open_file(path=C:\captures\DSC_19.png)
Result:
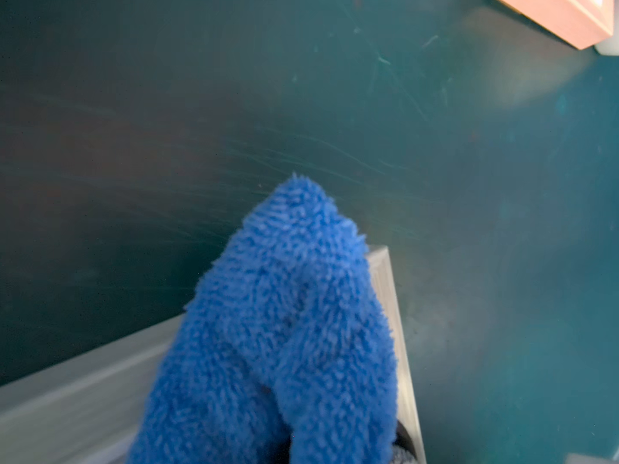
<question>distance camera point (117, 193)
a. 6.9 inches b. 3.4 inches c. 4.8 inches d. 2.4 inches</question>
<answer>b</answer>
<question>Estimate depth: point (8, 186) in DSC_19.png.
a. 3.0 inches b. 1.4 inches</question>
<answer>a</answer>
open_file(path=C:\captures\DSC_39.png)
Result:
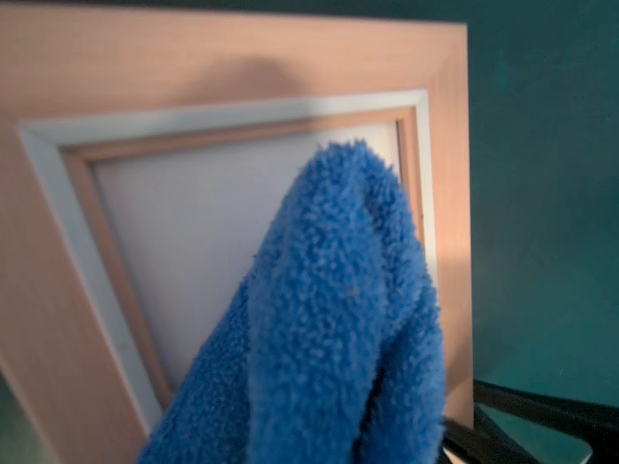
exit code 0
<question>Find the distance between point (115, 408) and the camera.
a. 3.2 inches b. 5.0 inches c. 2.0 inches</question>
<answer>a</answer>
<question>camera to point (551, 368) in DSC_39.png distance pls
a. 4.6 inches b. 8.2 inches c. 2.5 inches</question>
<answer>b</answer>
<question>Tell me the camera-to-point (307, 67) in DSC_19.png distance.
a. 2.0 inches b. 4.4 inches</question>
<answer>b</answer>
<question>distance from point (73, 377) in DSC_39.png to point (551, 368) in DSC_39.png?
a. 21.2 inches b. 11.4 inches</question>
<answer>b</answer>
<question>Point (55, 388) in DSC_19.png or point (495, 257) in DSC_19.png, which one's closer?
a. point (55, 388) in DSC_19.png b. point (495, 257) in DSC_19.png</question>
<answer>a</answer>
